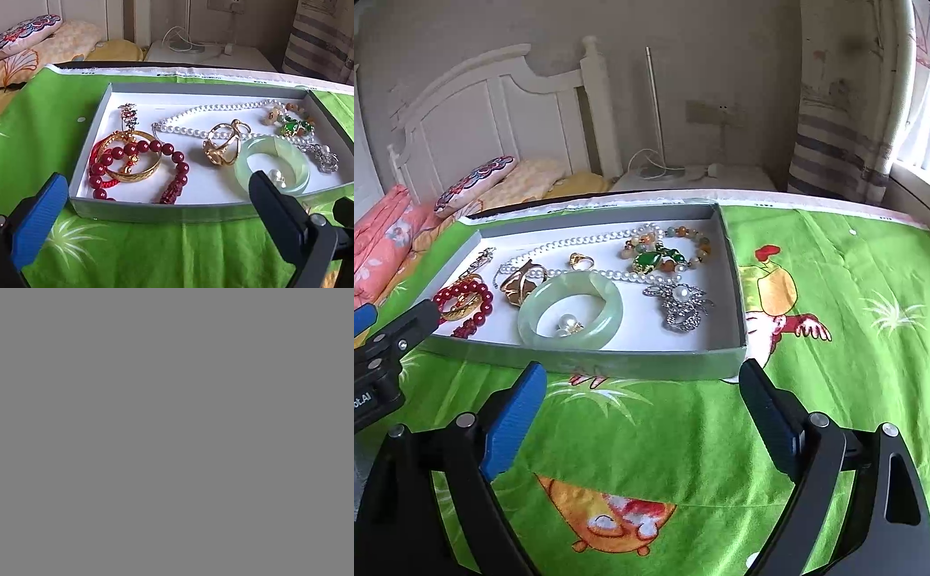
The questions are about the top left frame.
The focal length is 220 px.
- Give me the range from the camera to pixel <271, 94>. (in m)
- 0.289 m from the camera.
- Find the depth of pixel <63, 221>. (in m)
- Approximately 0.154 m.
- Give the depth of pixel <176, 32> relative to the camera. (in m)
- Depth: 0.878 m.
- distance camera pixel <47, 18>
(in m)
- 0.674 m.
- Which sits further from the lens, pixel <256, 11> or pixel <32, 152>?
- The farther one is pixel <256, 11>.
- How far into the scene is pixel <52, 119>, counting from the camera in m?
- Maybe 0.241 m.
